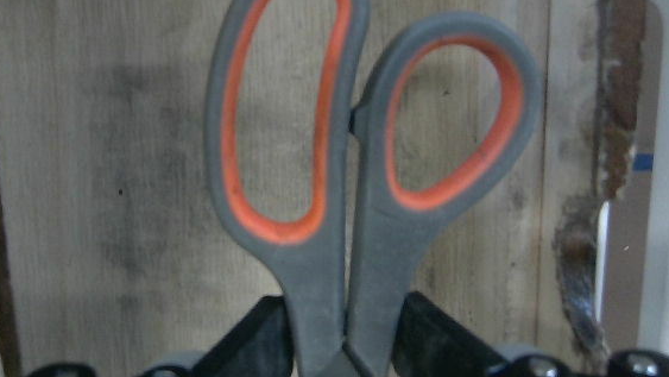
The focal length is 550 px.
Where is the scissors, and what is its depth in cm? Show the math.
Pixel: (339, 334)
Opposite edges: (207, 86), (442, 228)
Size in the image = √((442 - 207)² + (228 - 86)²) = 275 px
Physical size ≈ 6.9 cm
Depth = focal length · physical size / size in the image = 550 · 6.9 / 275 = 13.8 cm
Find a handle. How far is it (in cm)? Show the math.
Pixel: (294, 247)
Opposite edges: (206, 156), (343, 167)
Size in the image = √((343 - 206)² + (167 - 156)²) = 137 px
Physical size ≈ 3.5 cm
Depth = focal length · physical size / size in the image = 550 · 3.5 / 137 = 14.1 cm
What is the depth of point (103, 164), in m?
0.21
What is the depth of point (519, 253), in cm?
18.7
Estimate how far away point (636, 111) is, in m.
0.14
